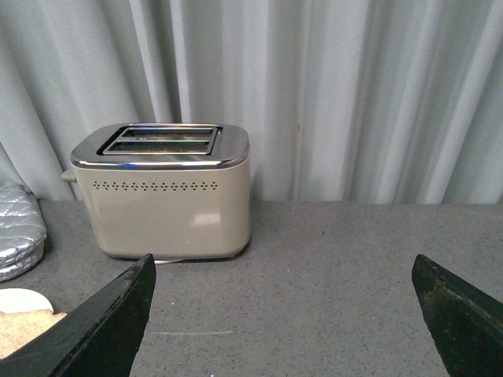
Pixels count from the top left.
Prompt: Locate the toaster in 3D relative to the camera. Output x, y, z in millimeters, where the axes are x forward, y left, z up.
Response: (420, 116, 8)

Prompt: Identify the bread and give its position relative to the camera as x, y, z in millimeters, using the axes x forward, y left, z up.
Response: (387, 290, -170)

